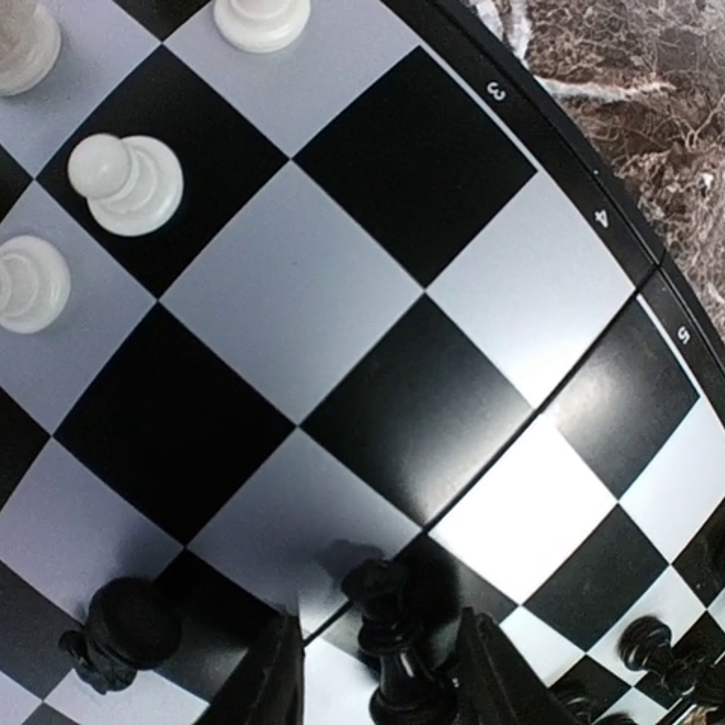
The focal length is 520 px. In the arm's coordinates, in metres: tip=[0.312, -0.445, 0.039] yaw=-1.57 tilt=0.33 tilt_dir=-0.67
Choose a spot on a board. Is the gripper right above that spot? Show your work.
Board: at (407, 336)
Where the gripper would land: (381, 639)
Offset right in the picture ≈ 0.006 m
Offset up in the picture ≈ 0.059 m
Picture right, in the arm's axes = (cos(yaw), sin(yaw)) = (cos(-1.57), sin(-1.57)) = (0.001, -1.000)
Picture up, in the arm's axes = (-sin(yaw), cos(yaw)) = (1.000, 0.001)
Move = offset right × picture right + offset up × picture up = 0.006 × (0.001, -1.000) + 0.059 × (1.000, 0.001) = (0.059, -0.006) m
Goal = tip + move = (0.312, -0.445) + (0.059, -0.006) = (0.371, -0.451) m
Length of the move = √(0.059² + (-0.006)²) = 0.059 m
Lined up (within 0.02 m)? 0.059 ≥ 0.02, so no
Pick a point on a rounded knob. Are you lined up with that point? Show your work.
Rounded knob: at (98, 166)
Where the gripper would land: (381, 639)
Offset right in the picture ≈ -0.038 m
Offset up in the picture ≈ 0.084 m
Picture right, in the arm's axes = (cos(yaw), sin(yaw)) = (cos(-1.57), sin(-1.57)) = (0.001, -1.000)
Picture up, in the arm's axes = (-sin(yaw), cos(yaw)) = (1.000, 0.001)
Move = offset right × picture right + offset up × picture up = -0.038 × (0.001, -1.000) + 0.084 × (1.000, 0.001) = (0.084, 0.038) m
Goal = tip + move = (0.312, -0.445) + (0.084, 0.038) = (0.396, -0.407) m
Length of the move = √(0.084² + 0.038²) = 0.092 m
Lined up (within 0.02 m)? 0.092 ≥ 0.02, so no
